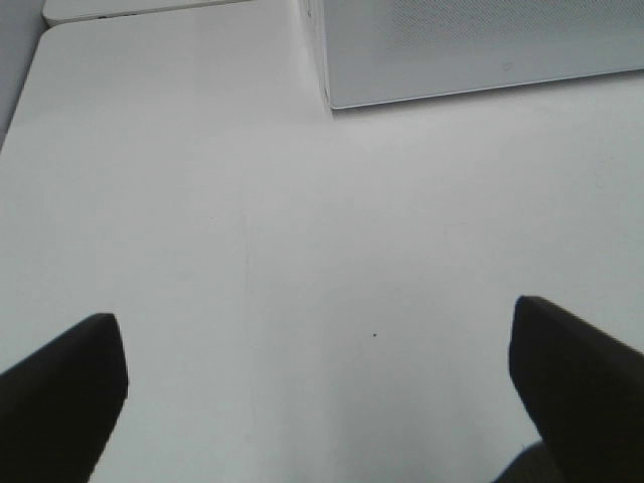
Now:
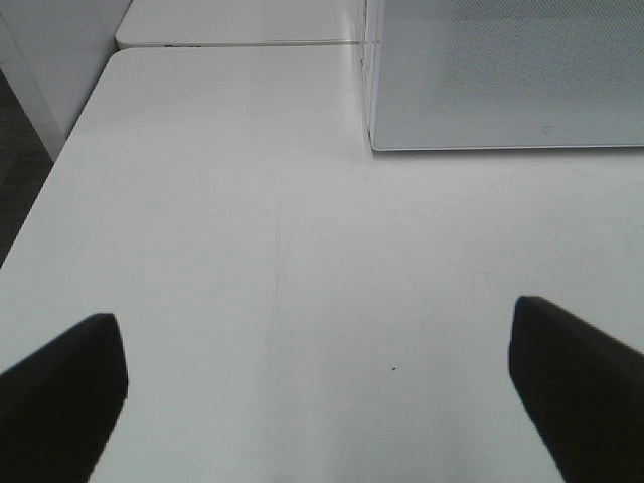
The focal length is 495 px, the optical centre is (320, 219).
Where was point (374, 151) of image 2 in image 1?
[333, 110]
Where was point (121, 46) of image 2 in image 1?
[51, 23]
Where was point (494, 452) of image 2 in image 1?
[480, 405]
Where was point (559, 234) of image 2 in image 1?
[529, 175]
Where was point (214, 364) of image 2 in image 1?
[187, 353]
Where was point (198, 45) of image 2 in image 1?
[135, 13]
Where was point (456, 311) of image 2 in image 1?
[430, 266]
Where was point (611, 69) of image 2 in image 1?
out of view
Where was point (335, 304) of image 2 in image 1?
[307, 274]
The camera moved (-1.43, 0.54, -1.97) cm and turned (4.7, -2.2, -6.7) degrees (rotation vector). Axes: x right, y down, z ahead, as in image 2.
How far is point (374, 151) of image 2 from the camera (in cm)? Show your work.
Match in image 1: (333, 110)
Lens distortion: small
Without the rotation = (333, 110) rotated by (-4.7, 2.2, 6.7) degrees = (362, 155)
Disparity in x = 362 - 374 = -12 px
Pixels from centre = 362 - 320 = 42 px
Depth = (focal length * move right - pixels from centre * move ahead) / disparity = (495 * (-1.43) - 42 * (-1.97)) / (-12) = (-707.85 - (-82.74)) / (-12) = -625.11 / (-12) = 52.1 cm
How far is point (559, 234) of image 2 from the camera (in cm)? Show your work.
Match in image 1: (529, 175)
Lens distortion: small
Without the rotation = (529, 175) rotated by (-4.7, 2.2, 6.7) degrees = (553, 241)
Disparity in y = 241 - 234 = 7 px, too small to triangulate
Depth by eye ~ 43.5 cm
